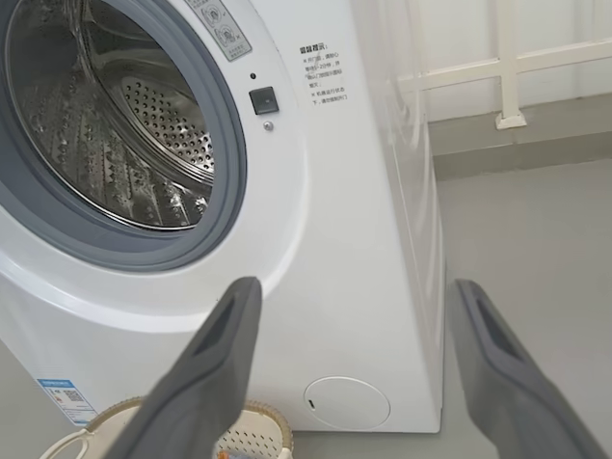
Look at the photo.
Is point <285, 16> farther from the camera than point <593, 110>? (Y/N)
Answer: N
Estimate depth: point <216, 223>. Give it in cm. A rough figure will do. Don't use digits.
Answer: Forty-nine centimetres
Work out how far point <565, 247> is from the camera's viewpoint. Give it in cm. A rough figure will do. Don't use digits.
Answer: Eighty-two centimetres
From where this photo was taken, how far away is point <322, 113> in cm? A rough figure will do. Don't use digits.
Answer: Thirty-eight centimetres
Looking at this photo, would you say point <562, 83> is nearer to the camera than point <114, 392>? (Y/N)
Answer: N
